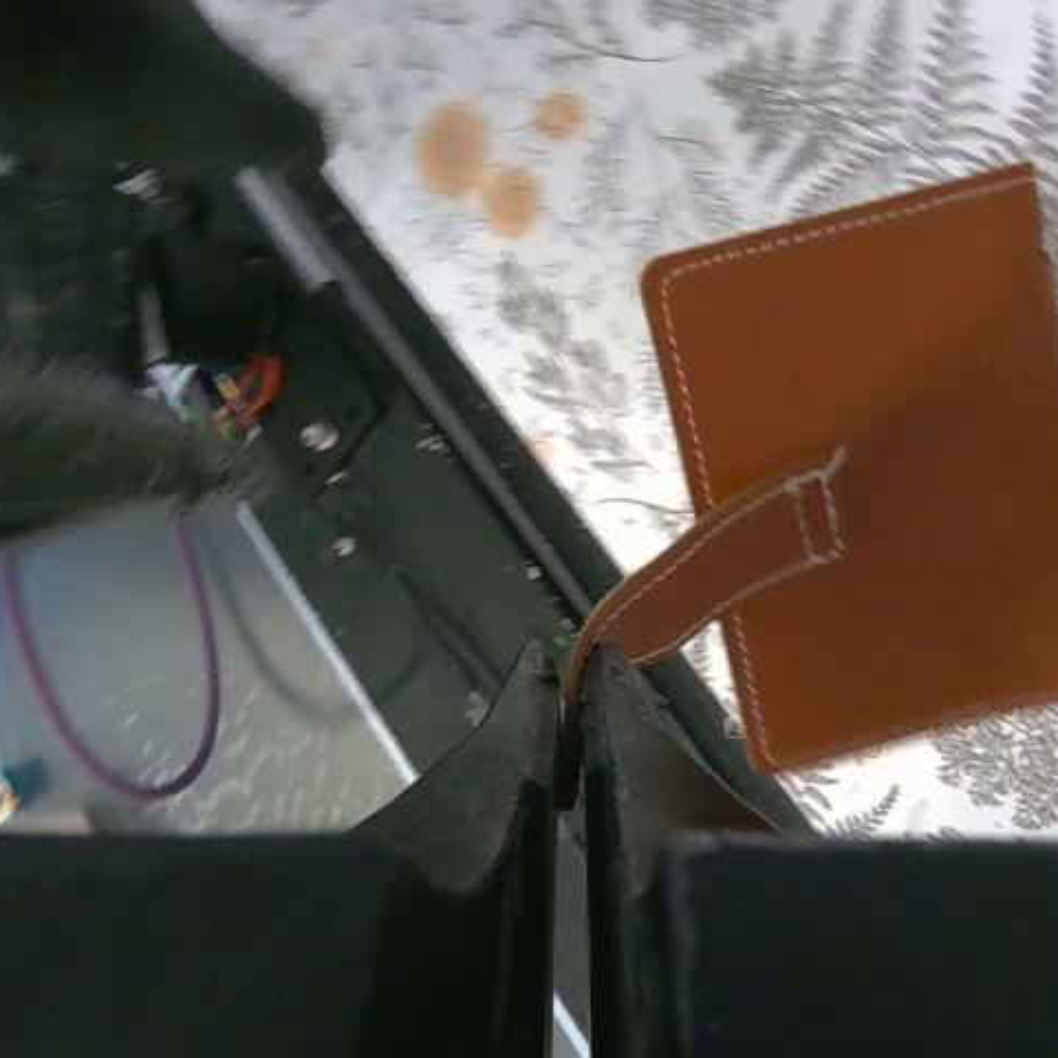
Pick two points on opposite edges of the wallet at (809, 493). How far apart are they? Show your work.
Actual span ~ 10.0 cm
Edges: (769, 231), (849, 750)
Span in pixels = sqrt((849 - 769)**2 + (750 - 231)**2) = 525 px
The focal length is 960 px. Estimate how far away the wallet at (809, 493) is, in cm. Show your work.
Distance from the camera = focal length * actual span / span in pixels = 960 * 10.0 / 525 = 18.3 cm
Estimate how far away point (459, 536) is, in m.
0.43
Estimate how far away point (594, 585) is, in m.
0.40
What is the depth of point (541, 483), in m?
0.41
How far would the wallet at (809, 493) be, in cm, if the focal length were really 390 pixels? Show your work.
Distance from the camera = focal length * actual span / span in pixels = 390 * 10.0 / 525 = 7.4 cm
